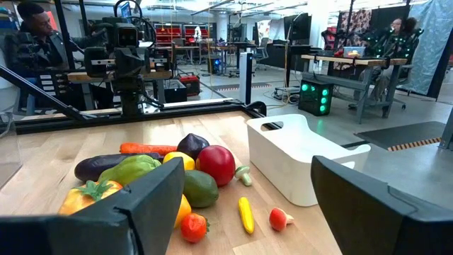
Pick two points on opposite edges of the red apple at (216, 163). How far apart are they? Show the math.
Physical size ~ 6.9 cm
Endpoints: (201, 150), (232, 176)
Size in pixels = sqrt((232 - 201)**2 + (176 - 150)**2) = 40 px
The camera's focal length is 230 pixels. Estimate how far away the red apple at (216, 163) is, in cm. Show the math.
Depth = focal length * physical size / size in pixels = 230 * 6.9 / 40 = 39.7 cm
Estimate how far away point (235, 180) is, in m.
0.407
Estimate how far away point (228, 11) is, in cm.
489.5
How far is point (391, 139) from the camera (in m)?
2.742
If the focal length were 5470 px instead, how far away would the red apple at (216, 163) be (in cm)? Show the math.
Depth = focal length * physical size / size in pixels = 5470 * 6.9 / 40 = 943.6 cm
